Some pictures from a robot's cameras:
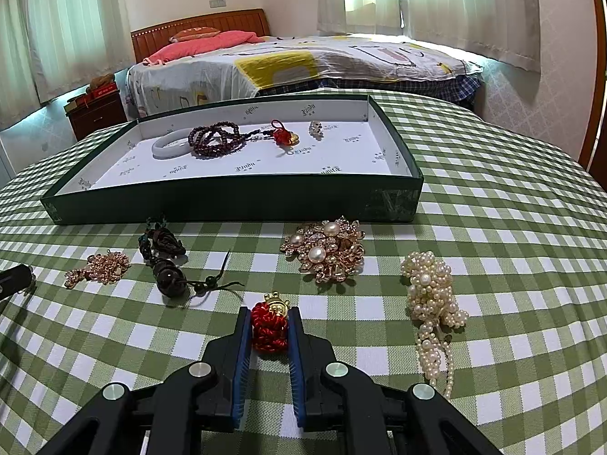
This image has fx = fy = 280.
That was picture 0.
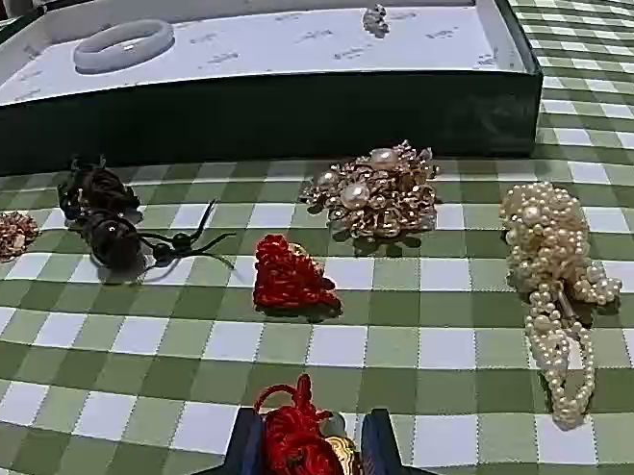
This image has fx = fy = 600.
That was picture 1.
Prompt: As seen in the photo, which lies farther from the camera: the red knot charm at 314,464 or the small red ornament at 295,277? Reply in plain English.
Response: The small red ornament is farther.

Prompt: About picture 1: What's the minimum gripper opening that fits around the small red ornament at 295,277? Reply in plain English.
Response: Probably around 2.1 centimeters.

